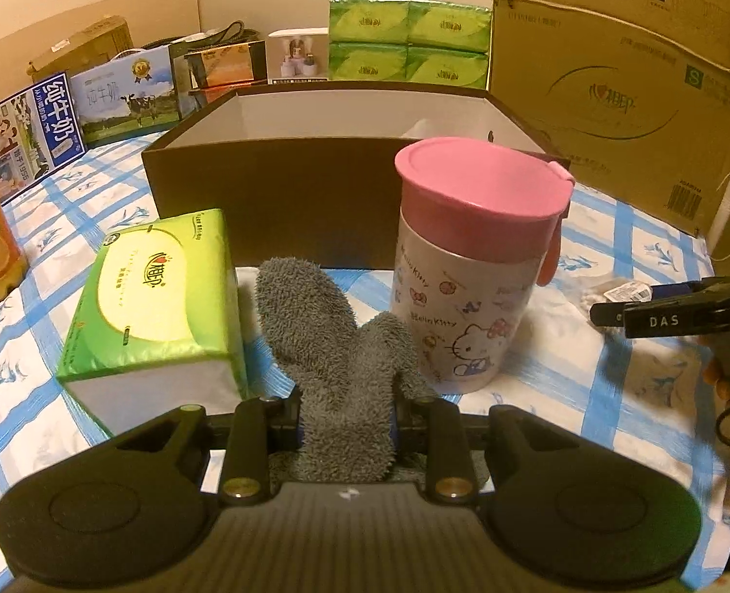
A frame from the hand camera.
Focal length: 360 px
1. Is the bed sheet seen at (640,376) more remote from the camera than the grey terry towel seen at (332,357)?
yes
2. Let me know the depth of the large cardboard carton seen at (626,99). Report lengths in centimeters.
35.3 cm
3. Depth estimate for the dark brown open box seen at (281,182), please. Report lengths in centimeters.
25.3 cm
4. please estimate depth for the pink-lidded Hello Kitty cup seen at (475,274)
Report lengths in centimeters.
16.4 cm
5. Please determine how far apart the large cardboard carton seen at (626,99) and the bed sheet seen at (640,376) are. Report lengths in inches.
15.3 in
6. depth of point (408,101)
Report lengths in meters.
0.423 m
